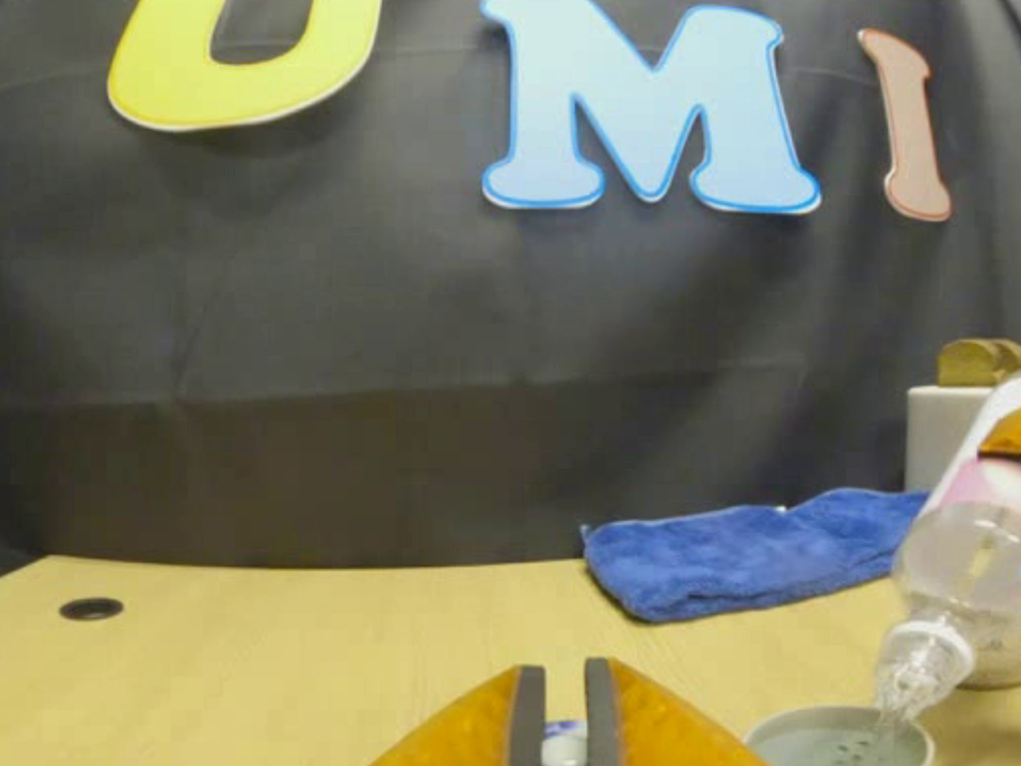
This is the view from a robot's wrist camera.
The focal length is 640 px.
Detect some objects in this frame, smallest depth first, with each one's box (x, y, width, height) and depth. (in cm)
blue towel: [585, 489, 344, 134], 53.2 cm
white container: [902, 384, 93, 107], 61.6 cm
brown letter I: [856, 28, 97, 193], 70.6 cm

